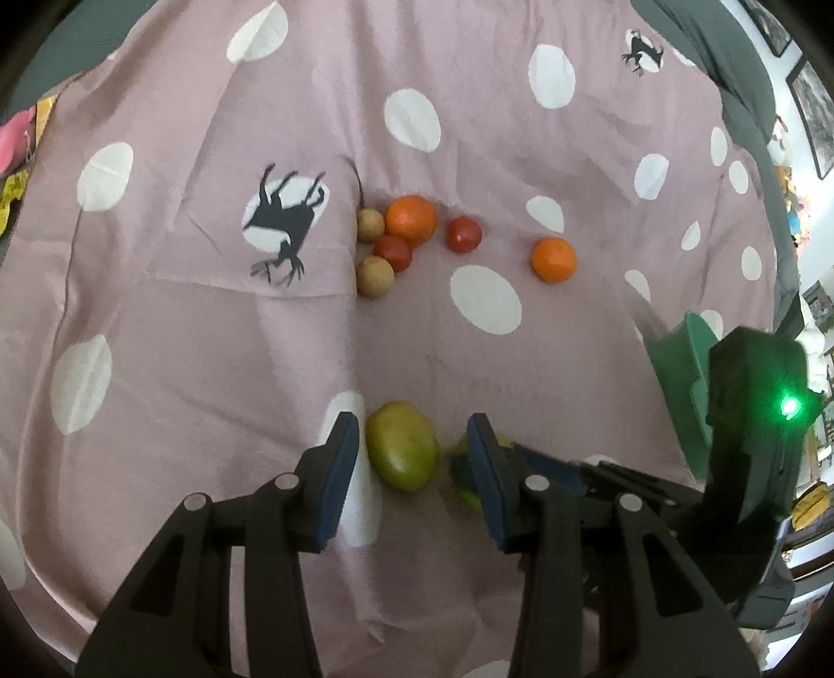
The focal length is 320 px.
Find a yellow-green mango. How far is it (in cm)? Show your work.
Location: (402, 445)
Endpoints: (368, 457), (436, 436)
Span in the image = √((436 - 368)² + (457 - 436)²) = 71 px
True span ≈ 3.4 cm
Distance from the camera = focal length × true span / span in the image = 320 × 3.4 / 71 = 15.3 cm
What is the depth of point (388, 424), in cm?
14.7
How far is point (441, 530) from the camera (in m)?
0.15
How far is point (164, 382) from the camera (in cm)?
13.5
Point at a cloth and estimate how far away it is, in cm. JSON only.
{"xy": [209, 339], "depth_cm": 15.8}
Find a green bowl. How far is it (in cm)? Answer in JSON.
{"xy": [678, 365], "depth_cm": 22.6}
